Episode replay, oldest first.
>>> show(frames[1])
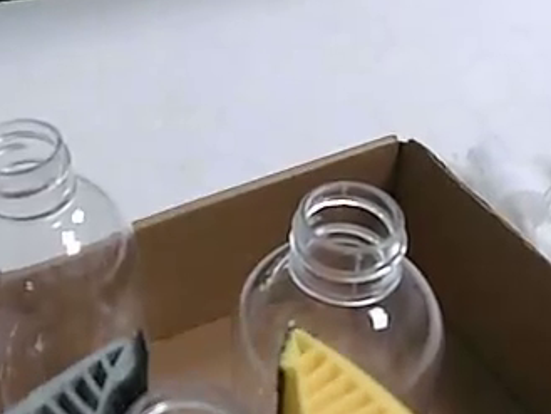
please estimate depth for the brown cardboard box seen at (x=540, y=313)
The depth is 24.2 centimeters.
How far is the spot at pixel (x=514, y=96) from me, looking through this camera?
Roughly 36.0 centimeters from the viewpoint.
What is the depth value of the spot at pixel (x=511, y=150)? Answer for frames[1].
Depth: 33.1 centimeters.
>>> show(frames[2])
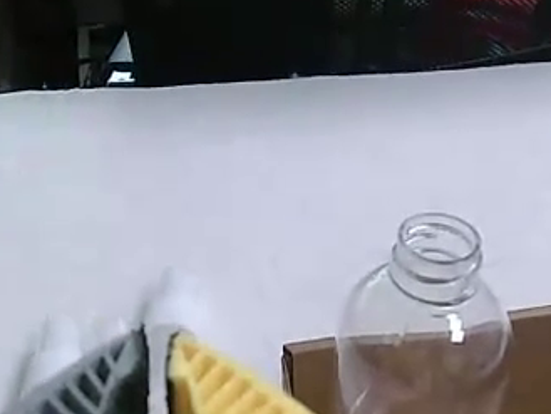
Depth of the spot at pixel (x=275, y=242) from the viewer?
I'd estimate 38.1 centimeters.
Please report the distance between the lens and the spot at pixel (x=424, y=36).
It's about 70.6 centimeters away.
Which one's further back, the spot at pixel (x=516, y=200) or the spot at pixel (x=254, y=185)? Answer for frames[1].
That's the spot at pixel (x=516, y=200).
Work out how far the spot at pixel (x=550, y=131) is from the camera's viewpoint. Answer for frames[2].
The depth is 43.6 centimeters.
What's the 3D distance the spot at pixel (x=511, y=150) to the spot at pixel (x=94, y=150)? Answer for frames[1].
Best guess: 18.6 centimeters.
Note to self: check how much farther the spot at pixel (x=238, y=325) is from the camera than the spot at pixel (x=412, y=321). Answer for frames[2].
About 13.8 centimeters.
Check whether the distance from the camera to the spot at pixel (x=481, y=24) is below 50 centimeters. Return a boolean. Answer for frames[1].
true
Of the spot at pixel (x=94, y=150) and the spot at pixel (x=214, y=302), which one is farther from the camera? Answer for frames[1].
The spot at pixel (x=94, y=150) is further away.
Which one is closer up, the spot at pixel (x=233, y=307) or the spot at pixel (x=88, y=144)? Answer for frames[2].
The closer one is the spot at pixel (x=233, y=307).
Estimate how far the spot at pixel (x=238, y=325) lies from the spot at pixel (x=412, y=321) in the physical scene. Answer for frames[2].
About 14.9 centimeters apart.
